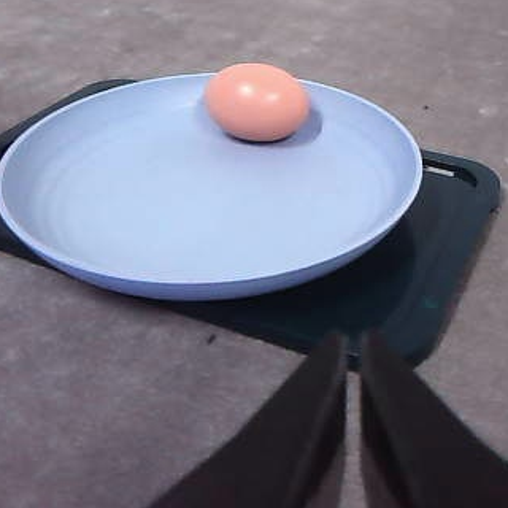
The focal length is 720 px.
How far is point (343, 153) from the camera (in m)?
0.395
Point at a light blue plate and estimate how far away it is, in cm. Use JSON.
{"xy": [126, 188], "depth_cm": 36.4}
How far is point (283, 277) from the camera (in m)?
0.276
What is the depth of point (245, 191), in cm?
36.8
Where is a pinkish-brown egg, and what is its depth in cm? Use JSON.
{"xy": [257, 100], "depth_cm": 38.4}
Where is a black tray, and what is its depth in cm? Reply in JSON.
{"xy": [397, 291], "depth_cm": 31.1}
